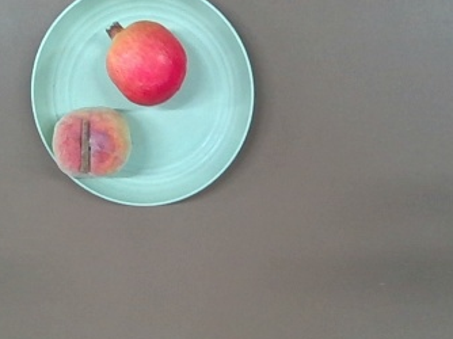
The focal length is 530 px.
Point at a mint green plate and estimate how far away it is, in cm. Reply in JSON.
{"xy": [187, 137], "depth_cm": 55.0}
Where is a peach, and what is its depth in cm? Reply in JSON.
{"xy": [91, 136], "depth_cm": 50.0}
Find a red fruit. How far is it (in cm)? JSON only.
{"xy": [145, 63], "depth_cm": 48.1}
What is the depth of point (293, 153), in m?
0.547
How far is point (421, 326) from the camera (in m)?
0.572
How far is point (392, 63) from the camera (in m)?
0.519
